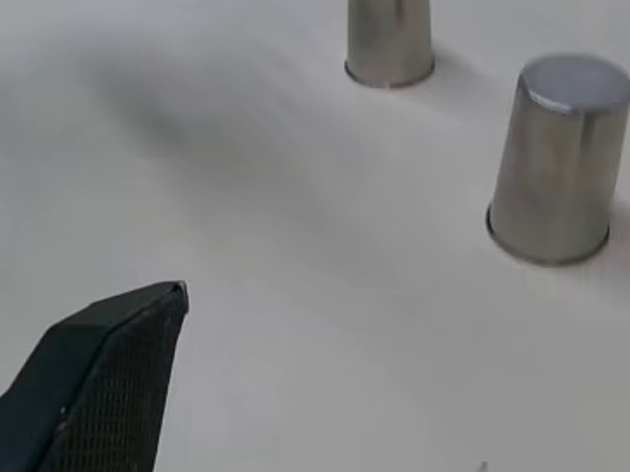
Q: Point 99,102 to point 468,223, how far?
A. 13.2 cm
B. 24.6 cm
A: B
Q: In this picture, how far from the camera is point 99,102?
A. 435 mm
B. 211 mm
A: A
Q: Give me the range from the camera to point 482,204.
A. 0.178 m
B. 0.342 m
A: B
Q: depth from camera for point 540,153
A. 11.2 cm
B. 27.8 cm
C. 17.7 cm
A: B
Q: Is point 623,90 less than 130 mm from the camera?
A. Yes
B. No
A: B
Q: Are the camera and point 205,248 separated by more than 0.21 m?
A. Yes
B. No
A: A
